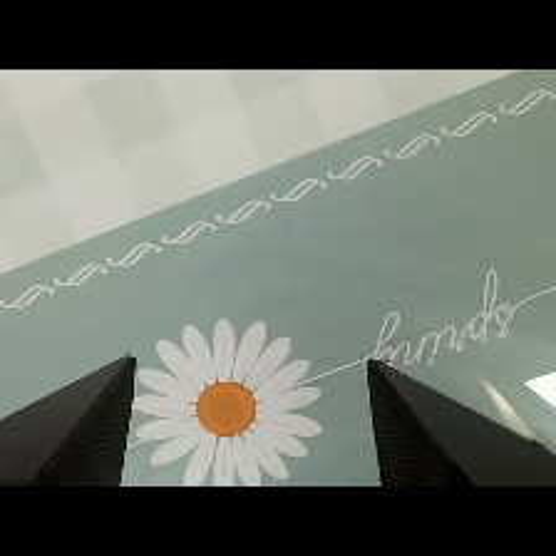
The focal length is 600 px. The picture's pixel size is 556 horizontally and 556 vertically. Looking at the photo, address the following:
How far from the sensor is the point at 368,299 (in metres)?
0.369

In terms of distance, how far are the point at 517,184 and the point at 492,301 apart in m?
0.073

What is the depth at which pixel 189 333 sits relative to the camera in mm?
370

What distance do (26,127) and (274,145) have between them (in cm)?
14.1

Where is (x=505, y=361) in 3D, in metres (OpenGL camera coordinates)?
(0.158, -0.047, -0.382)

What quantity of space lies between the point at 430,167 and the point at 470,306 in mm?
91

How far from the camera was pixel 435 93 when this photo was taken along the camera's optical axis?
34.3 centimetres

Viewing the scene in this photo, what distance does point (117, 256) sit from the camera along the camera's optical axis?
14.07 inches

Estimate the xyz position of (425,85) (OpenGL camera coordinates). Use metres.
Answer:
(0.096, 0.116, -0.342)

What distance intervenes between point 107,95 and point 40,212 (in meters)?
0.078

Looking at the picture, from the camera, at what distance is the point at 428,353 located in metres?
0.379

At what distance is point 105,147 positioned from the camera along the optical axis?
34.3 cm

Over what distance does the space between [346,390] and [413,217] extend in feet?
0.384

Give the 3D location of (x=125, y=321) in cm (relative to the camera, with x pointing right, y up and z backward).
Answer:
(-8.2, -2.1, -36.6)

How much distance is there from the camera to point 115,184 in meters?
0.348

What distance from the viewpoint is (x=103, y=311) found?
364 mm

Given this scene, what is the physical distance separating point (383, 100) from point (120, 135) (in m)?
0.152

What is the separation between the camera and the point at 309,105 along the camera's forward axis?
34.2 centimetres
